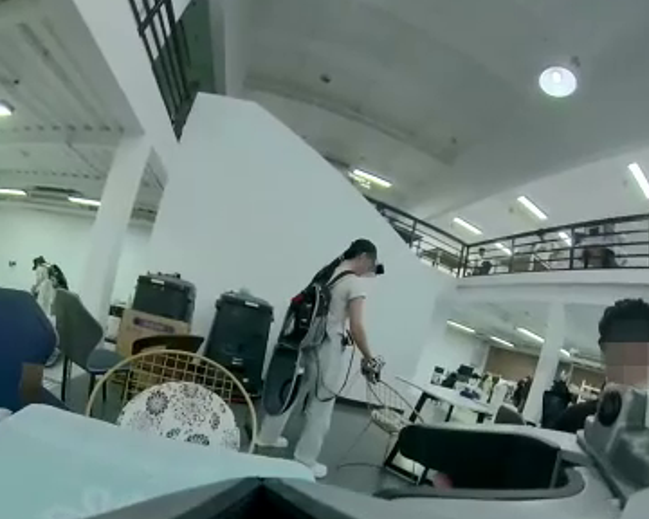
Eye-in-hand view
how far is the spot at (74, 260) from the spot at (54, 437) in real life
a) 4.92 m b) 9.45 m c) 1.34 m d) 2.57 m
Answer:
a)
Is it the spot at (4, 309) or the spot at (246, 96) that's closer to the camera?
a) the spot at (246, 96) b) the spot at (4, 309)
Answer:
b)
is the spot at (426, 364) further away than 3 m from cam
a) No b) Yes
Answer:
b)
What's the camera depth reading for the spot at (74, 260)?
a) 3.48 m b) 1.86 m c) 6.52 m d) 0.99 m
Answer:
a)
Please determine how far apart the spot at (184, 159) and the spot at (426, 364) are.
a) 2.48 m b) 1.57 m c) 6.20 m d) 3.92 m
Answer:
c)
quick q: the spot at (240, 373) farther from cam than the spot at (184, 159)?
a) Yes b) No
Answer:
b)
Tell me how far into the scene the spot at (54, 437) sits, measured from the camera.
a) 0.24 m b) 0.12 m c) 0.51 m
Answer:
a)
